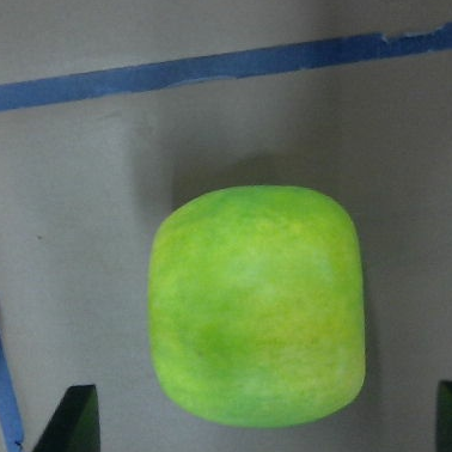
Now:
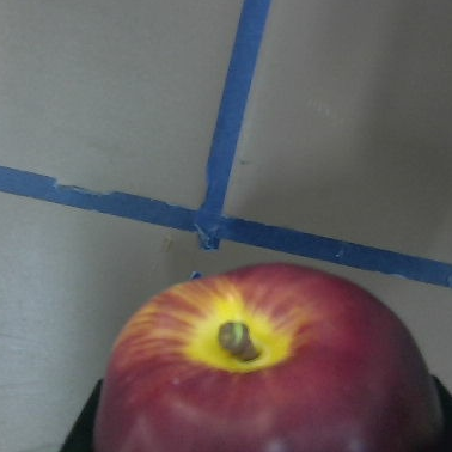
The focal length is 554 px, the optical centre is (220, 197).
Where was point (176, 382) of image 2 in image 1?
out of view
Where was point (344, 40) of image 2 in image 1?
out of view
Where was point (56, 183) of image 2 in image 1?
[384, 36]
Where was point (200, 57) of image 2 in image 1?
out of view
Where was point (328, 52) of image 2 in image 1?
out of view
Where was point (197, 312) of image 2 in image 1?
out of view
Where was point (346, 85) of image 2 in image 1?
out of view
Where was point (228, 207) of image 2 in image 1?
out of view
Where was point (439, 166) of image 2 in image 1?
out of view
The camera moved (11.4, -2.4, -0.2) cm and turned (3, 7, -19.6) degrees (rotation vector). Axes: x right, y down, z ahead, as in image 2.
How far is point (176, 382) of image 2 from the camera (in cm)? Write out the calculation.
In image 1: out of view, so can't triangulate
Depth by eye ≈ 14.6 cm
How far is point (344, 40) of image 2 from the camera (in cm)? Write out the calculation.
In image 1: out of view, so can't triangulate
Depth by eye ≈ 20.9 cm
